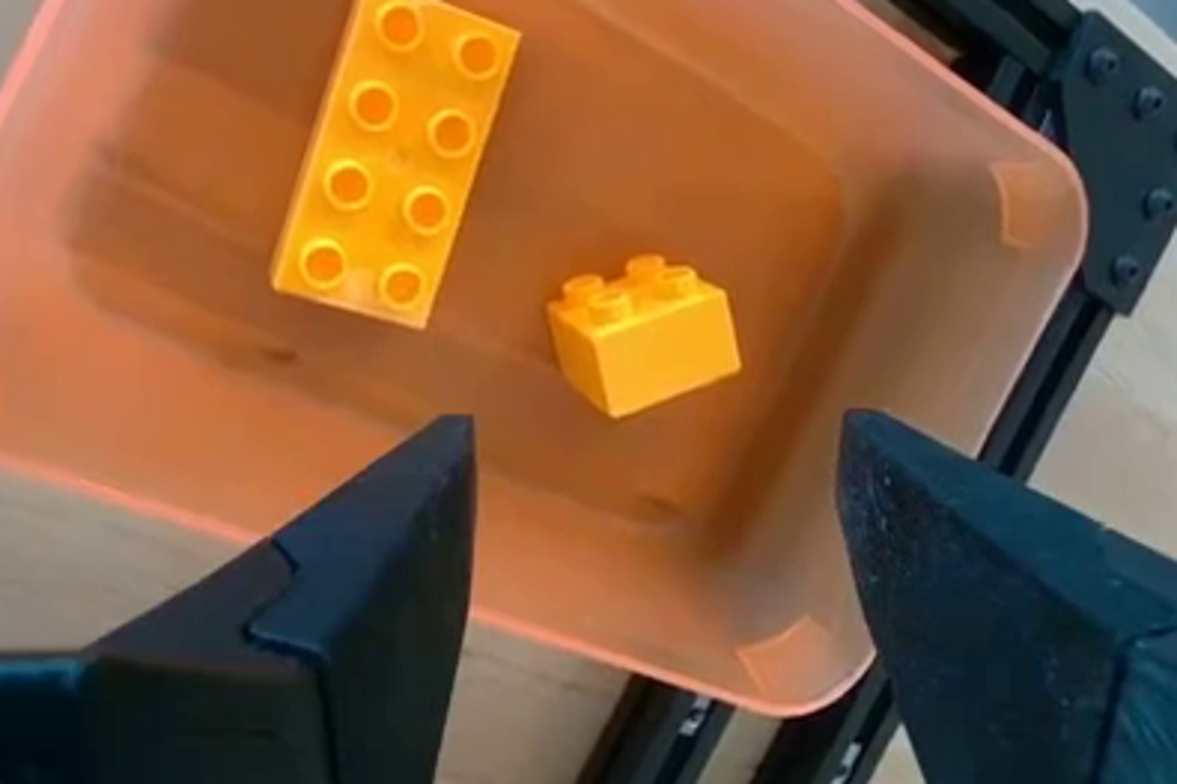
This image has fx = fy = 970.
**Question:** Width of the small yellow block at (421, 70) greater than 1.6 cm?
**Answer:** Yes

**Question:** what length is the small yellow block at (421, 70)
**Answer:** Tip to tip, the small yellow block at (421, 70) measures about 6.4 cm.

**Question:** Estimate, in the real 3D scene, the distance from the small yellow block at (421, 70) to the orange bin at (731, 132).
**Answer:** The small yellow block at (421, 70) and the orange bin at (731, 132) are 8.5 cm apart.

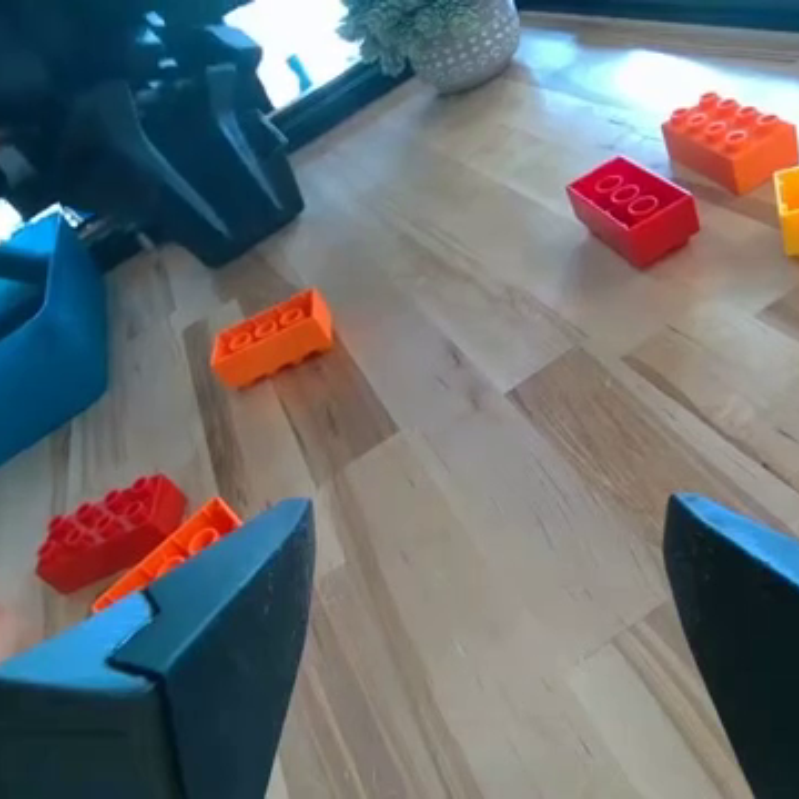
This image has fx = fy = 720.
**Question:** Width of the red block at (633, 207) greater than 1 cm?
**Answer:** Yes

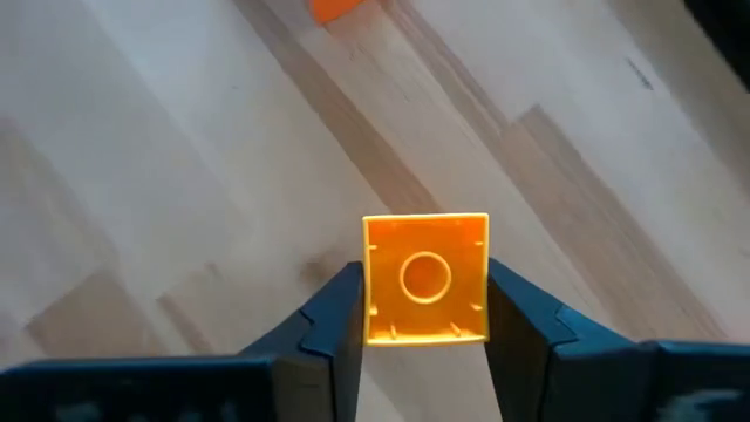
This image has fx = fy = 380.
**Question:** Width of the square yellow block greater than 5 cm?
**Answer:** No

